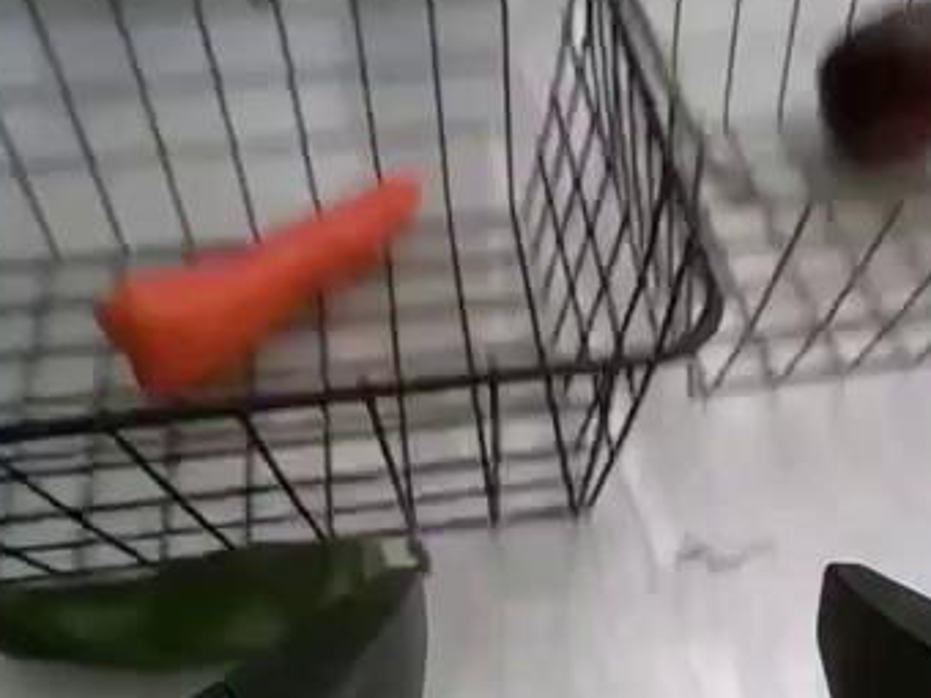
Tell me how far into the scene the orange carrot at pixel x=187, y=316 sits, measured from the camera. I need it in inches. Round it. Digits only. 13
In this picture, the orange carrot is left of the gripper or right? left
